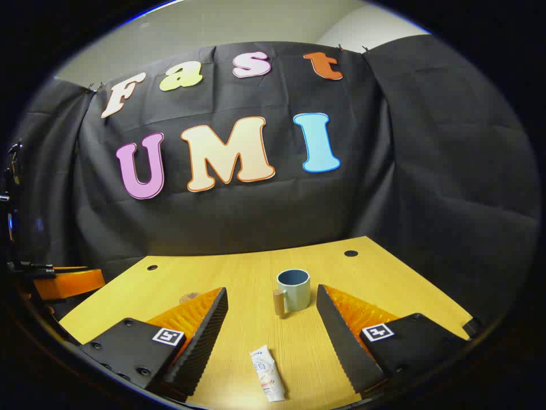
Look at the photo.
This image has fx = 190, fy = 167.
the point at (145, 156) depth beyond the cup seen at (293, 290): 0.313m
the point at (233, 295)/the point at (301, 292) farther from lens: the point at (233, 295)
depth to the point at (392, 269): 0.456m
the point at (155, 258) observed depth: 0.704m
